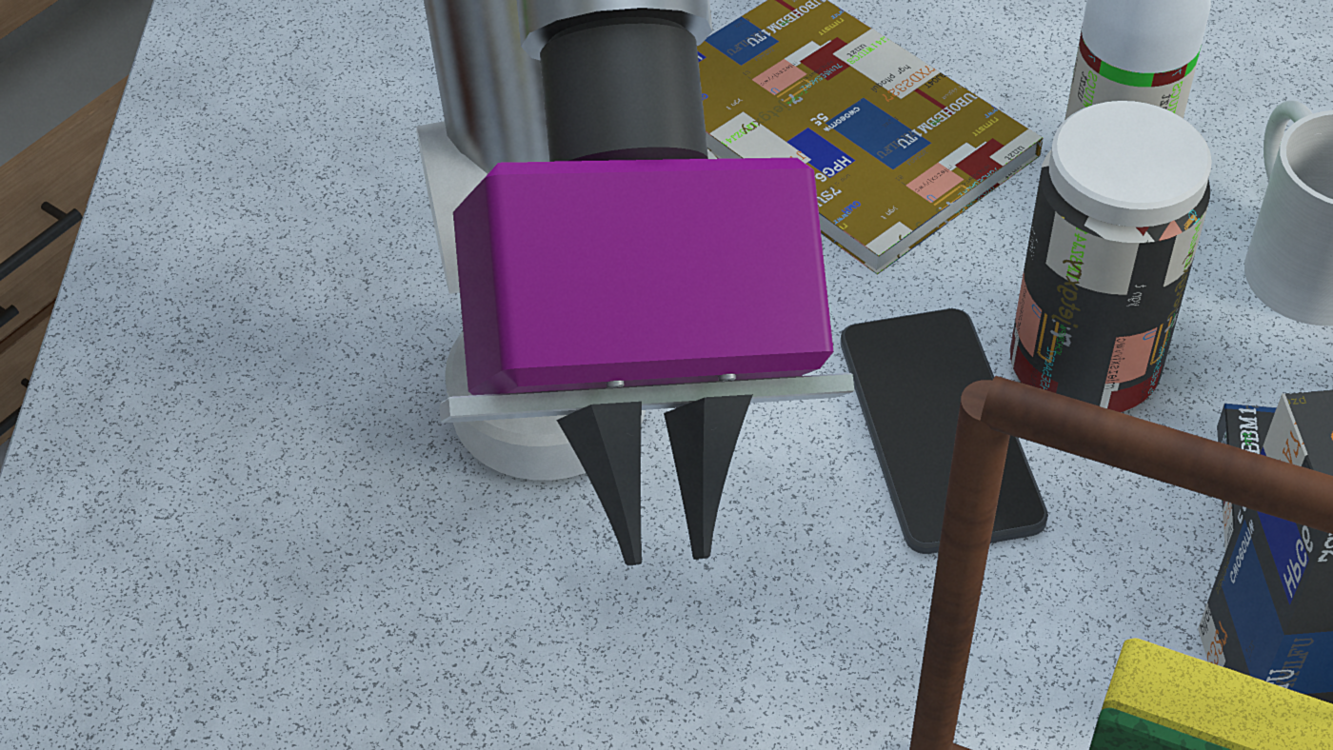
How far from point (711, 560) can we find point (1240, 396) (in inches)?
11.19

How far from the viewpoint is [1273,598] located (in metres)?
0.740

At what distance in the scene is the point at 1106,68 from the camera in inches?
36.41

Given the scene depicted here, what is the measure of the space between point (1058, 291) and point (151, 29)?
60.0cm

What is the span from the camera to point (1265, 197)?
0.946 metres

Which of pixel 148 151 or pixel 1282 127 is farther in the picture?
pixel 148 151

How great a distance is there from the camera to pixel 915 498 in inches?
34.86

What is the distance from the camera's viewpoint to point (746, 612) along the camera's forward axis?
85.6cm

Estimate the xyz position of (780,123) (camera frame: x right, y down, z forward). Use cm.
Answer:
(6.5, -14.3, 104.8)

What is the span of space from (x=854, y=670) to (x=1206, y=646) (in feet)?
0.521

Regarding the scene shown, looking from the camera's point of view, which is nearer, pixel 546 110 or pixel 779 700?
pixel 546 110

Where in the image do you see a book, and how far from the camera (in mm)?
[856,124], 1046 mm

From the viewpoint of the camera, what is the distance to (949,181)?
101.4 centimetres

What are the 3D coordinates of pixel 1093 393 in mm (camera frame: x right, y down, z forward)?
(209, 9, 904)

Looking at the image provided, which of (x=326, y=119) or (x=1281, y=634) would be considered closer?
(x=1281, y=634)

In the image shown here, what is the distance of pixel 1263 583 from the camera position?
29.55 inches

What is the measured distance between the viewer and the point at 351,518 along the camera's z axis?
2.945ft

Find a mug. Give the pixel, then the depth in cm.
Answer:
(1296, 217), 91.8 cm

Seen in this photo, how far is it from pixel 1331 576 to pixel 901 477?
24.0cm
